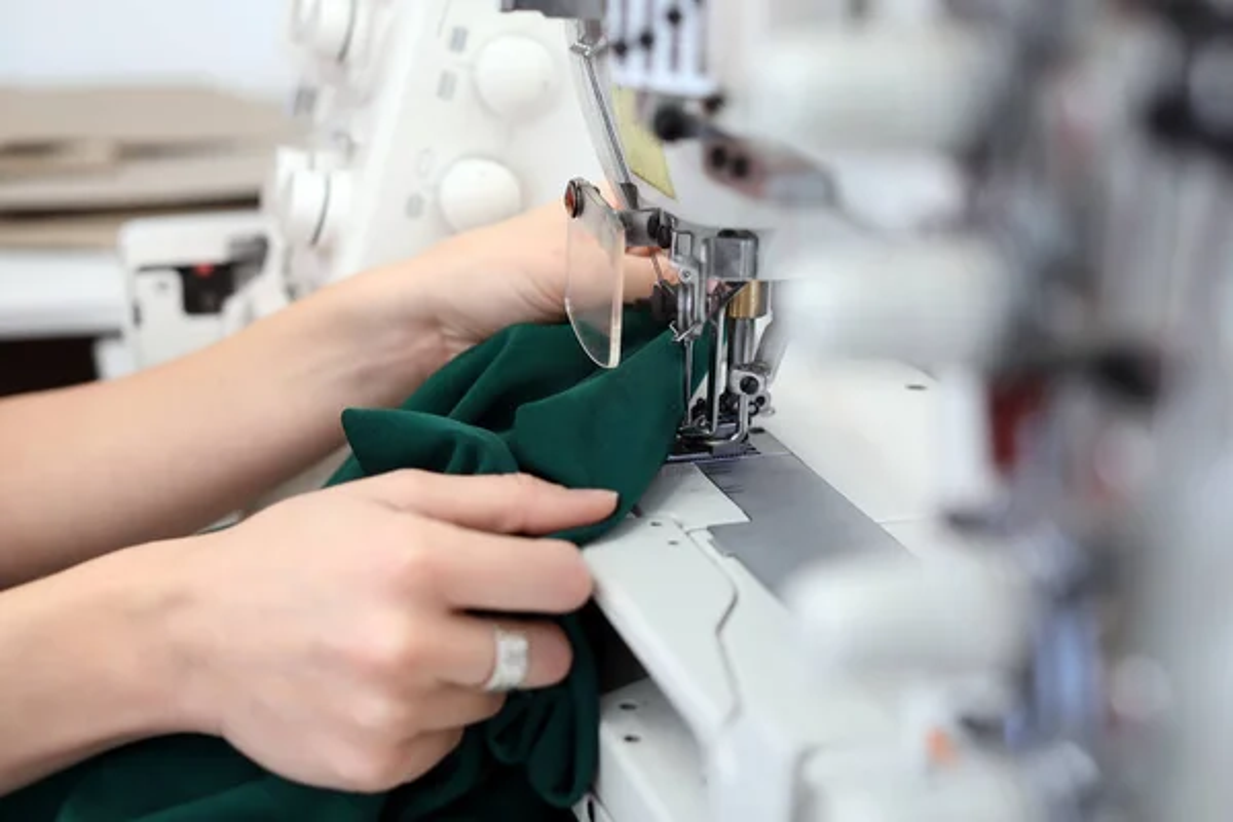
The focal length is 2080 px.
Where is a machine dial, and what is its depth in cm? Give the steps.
Location: (479, 194)
Endpoints: (440, 200), (520, 188)
Size in pixels = √((520 - 440)² + (200 - 188)²) = 81 px
Real size ≈ 2.8 cm
Depth = focal length · real size / size in pixels = 2080 · 2.8 / 81 = 71.9 cm
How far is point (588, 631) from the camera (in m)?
0.549
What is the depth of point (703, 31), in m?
0.477
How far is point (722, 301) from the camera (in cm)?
55.5
